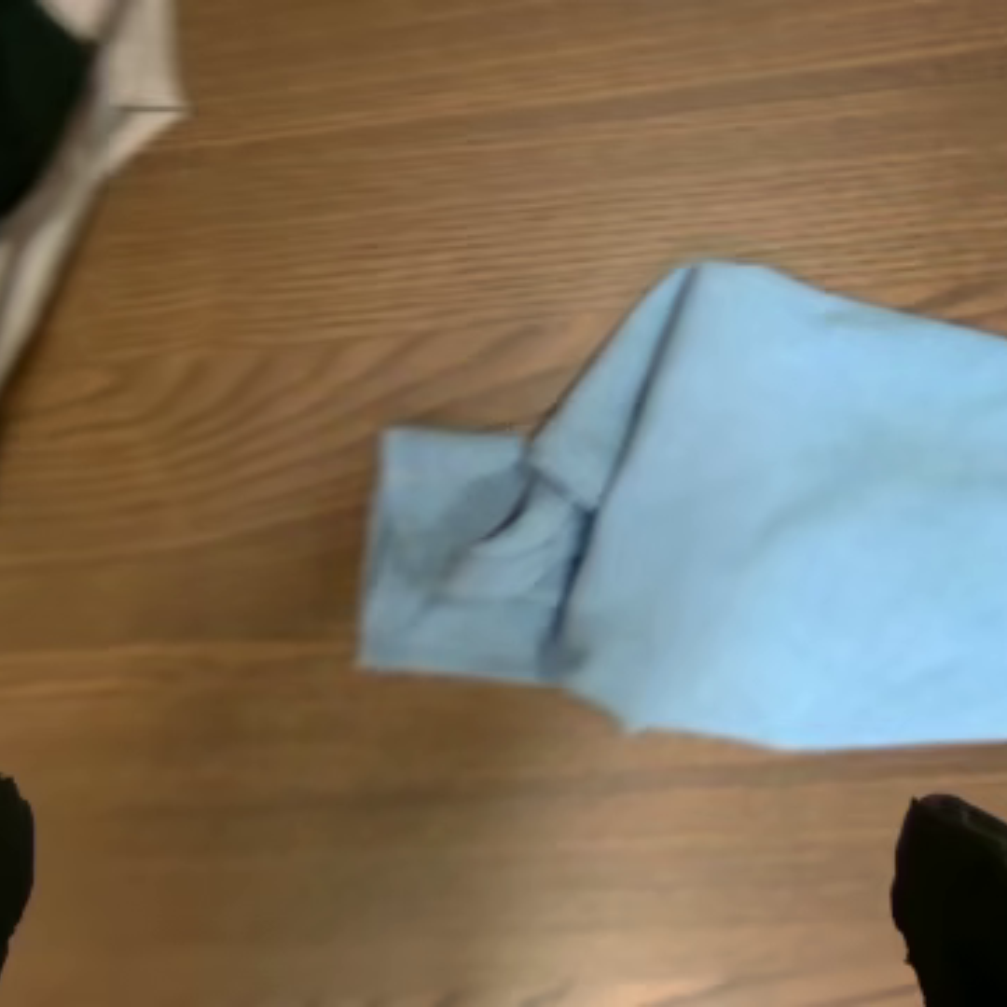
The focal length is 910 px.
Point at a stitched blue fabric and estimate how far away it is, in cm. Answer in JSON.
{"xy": [854, 530], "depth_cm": 37.4}
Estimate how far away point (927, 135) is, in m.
0.371
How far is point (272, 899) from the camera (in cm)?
39.6
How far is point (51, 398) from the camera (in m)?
0.394
